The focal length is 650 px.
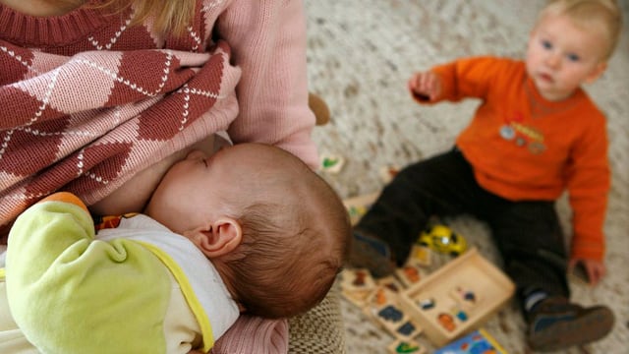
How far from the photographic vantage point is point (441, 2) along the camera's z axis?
220 cm

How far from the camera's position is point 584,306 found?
1500 millimetres

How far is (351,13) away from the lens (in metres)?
2.06

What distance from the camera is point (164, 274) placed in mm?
666

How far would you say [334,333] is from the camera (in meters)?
0.85

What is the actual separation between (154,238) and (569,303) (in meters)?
1.04

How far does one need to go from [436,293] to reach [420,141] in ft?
1.63

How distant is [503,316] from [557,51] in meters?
0.60

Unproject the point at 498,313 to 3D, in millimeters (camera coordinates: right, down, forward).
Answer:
(416, 308, 1463)

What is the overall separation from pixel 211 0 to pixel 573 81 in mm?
977

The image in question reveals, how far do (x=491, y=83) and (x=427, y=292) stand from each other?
1.71 feet

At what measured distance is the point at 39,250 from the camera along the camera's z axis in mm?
612

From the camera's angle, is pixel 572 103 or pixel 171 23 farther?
pixel 572 103

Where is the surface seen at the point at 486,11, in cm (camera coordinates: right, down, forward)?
(59, -57, 221)

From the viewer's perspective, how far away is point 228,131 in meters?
0.92

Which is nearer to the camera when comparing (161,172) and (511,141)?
(161,172)

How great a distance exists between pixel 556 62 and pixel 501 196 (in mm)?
345

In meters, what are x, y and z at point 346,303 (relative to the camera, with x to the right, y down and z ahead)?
(0.07, 0.28, 1.42)

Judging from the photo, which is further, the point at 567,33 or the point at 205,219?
the point at 567,33

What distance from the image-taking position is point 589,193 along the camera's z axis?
1505 millimetres

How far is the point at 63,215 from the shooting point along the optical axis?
0.64m

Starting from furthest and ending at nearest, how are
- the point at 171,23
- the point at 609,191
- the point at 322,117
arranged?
the point at 609,191 → the point at 322,117 → the point at 171,23

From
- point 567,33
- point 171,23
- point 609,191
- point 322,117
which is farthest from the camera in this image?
point 609,191
